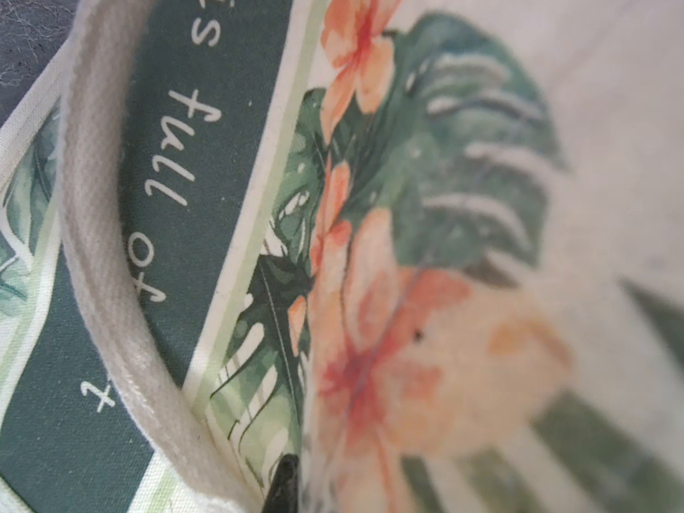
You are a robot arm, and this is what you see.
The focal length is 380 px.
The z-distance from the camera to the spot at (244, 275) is 12.9 cm.
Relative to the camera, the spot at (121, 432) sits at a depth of 14.8 cm.
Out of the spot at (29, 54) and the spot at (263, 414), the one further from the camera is the spot at (29, 54).
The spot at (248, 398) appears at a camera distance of 12.6 cm.
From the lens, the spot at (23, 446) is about 16.2 cm away.
